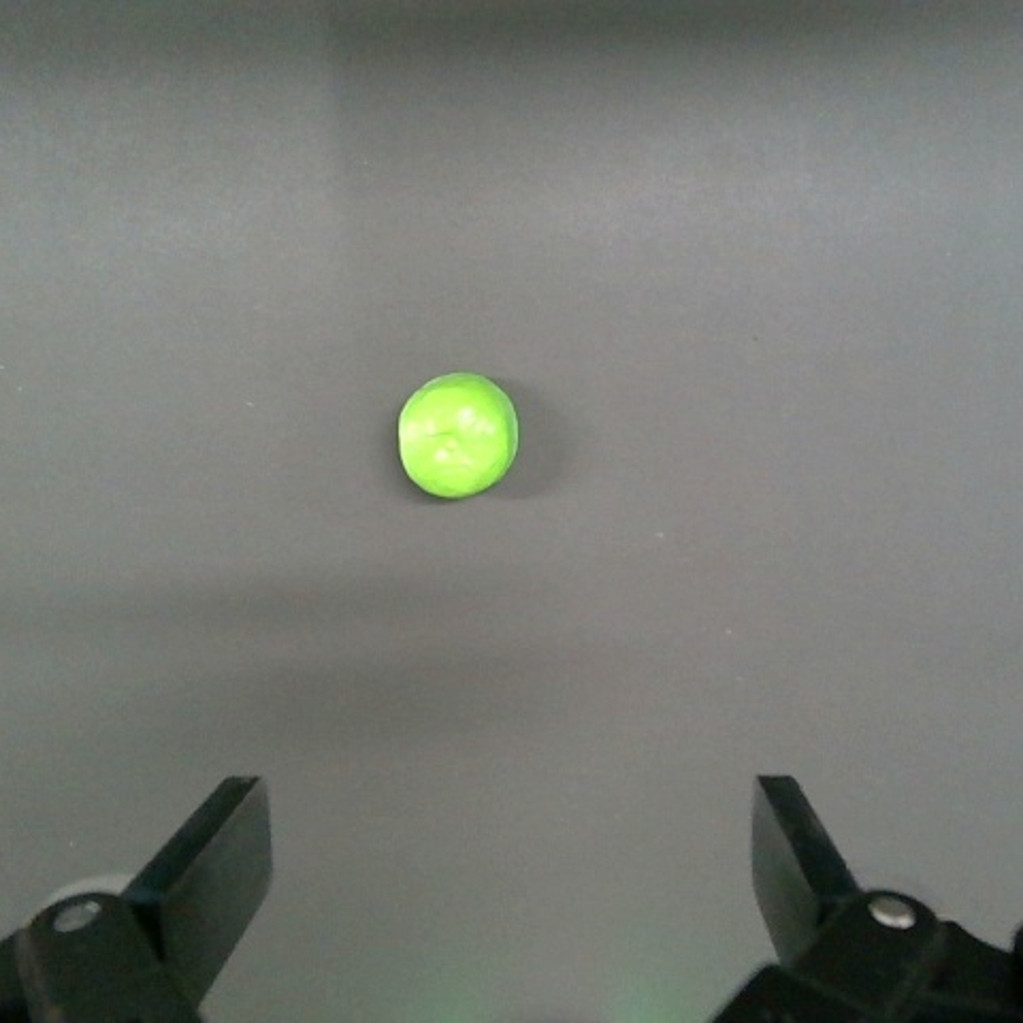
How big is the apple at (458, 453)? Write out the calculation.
Physical span ≈ 7.5 cm
Edges: (458, 374), (458, 497)
Apparent span = 497 - 374 = 123 px
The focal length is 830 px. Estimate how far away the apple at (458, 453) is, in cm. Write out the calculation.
Distance from the camera = focal length · physical span / apparent span = 830 · 7.5 / 123 = 50.6 cm
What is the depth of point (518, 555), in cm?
57.6
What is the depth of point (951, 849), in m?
0.63
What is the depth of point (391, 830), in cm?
62.3
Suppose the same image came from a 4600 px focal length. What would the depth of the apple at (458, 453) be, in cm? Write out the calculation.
Distance from the camera = focal length · physical span / apparent span = 4600 · 7.5 / 123 = 280.5 cm
